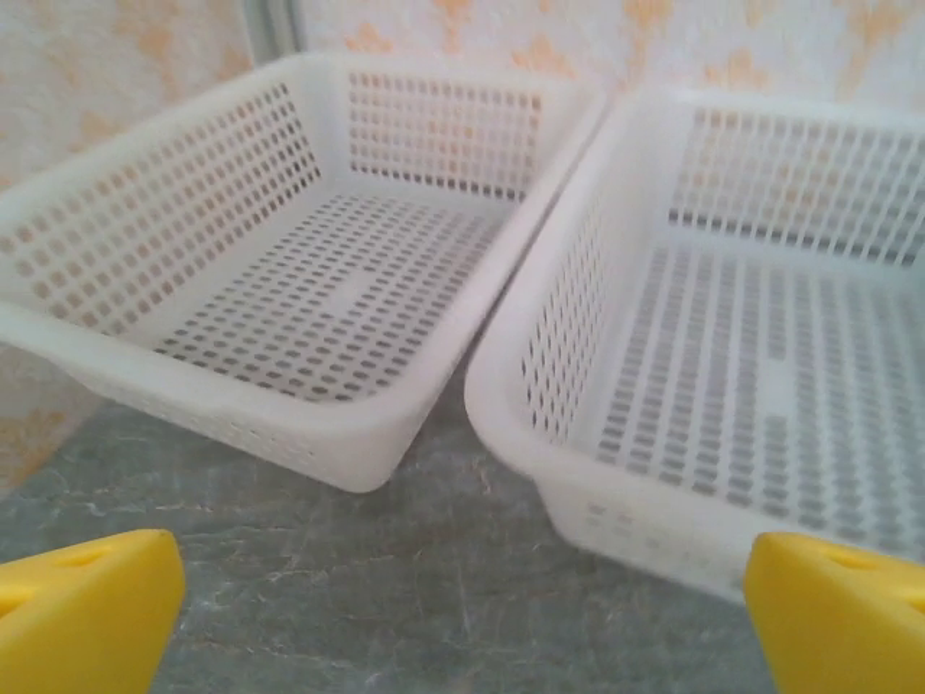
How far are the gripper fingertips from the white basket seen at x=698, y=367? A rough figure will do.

28 cm

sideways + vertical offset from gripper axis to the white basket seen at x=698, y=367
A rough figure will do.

right: 14 cm; down: 8 cm

